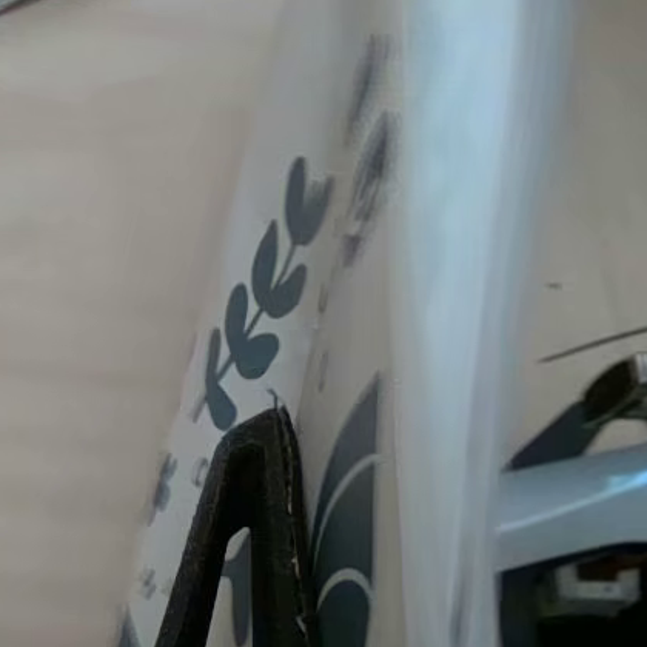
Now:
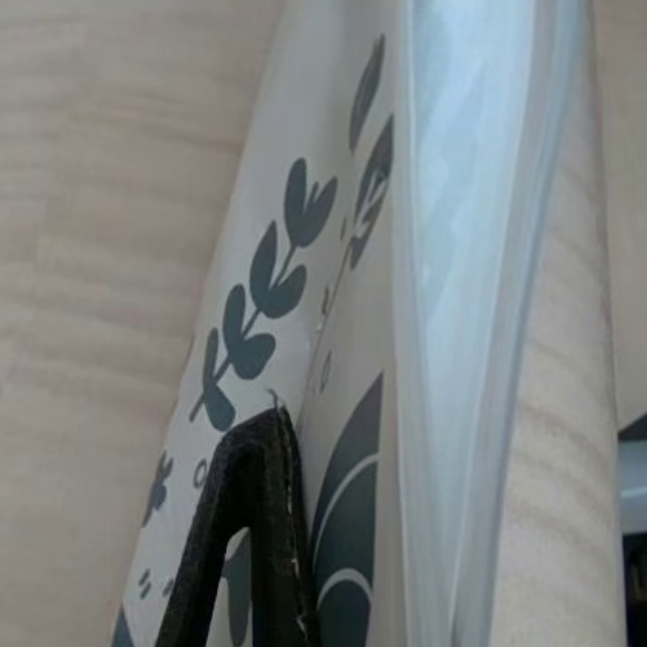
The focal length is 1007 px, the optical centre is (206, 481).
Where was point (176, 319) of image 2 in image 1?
[42, 571]
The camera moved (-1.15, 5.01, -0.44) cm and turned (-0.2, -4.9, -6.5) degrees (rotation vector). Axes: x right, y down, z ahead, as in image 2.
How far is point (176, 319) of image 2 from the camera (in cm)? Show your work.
Same point in image 1: (42, 571)
Lens distortion: small
Corrected for the turn = (42, 571) rotated by (0.2, 4.9, 6.5) degrees = (120, 552)
Parallax in y = 552 - 319 = 233 px
Pixels from centre = 552 - 481 = 71 px
Depth = (focal length · move down - pixels from centre · move ahead) / parallax = (1007 · 5.01 - 71 · (-0.44)) / 233 = (5045.07 - (-31.24)) / 233 = 5076.31 / 233 = 21.8 cm
